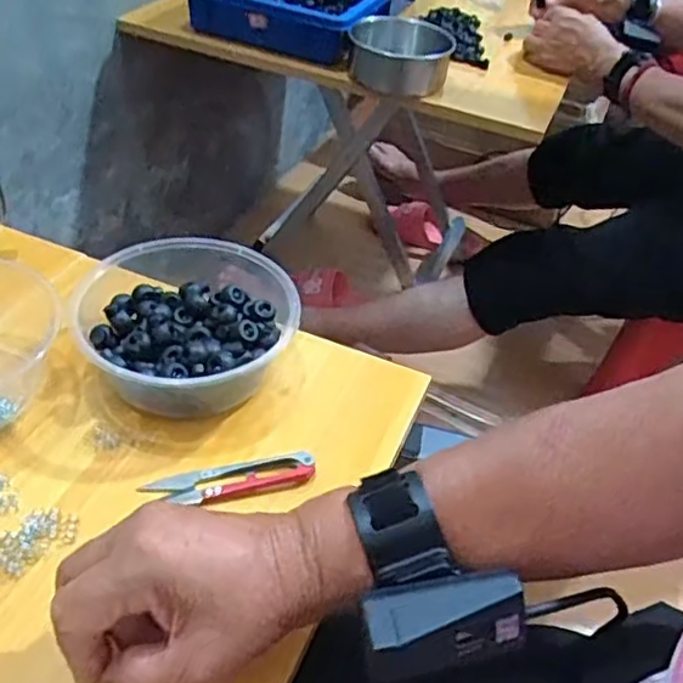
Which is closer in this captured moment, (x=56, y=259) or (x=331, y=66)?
(x=56, y=259)

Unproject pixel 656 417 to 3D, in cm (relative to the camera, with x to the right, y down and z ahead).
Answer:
(13.7, 3.3, 31.5)

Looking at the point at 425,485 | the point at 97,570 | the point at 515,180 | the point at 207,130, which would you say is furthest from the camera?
the point at 515,180

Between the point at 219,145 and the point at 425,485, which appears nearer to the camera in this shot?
the point at 425,485

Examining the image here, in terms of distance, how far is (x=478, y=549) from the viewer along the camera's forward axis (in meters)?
0.32

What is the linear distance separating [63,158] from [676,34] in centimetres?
89.3

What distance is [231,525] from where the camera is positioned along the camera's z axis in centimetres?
32.8

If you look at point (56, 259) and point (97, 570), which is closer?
point (97, 570)

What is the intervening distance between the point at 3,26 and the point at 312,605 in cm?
75.8

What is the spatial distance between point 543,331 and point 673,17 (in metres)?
0.53

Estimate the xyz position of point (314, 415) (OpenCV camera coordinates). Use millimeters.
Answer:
(-19, 51, 500)

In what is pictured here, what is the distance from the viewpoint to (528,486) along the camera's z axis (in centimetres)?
32.1

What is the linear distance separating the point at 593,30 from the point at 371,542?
827 mm

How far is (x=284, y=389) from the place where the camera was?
0.50 m

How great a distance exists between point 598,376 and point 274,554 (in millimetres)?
1053

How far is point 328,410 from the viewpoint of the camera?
0.51 metres

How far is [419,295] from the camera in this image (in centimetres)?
107.3

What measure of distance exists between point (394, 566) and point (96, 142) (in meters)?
0.85

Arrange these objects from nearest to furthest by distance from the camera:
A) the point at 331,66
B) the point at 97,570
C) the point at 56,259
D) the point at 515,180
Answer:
the point at 97,570
the point at 56,259
the point at 331,66
the point at 515,180

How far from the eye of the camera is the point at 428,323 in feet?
3.57

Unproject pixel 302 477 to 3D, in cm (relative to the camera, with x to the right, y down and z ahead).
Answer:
(-2.4, 8.1, 43.5)

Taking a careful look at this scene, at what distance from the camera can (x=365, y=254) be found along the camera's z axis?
4.680ft

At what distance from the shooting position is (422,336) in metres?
1.10
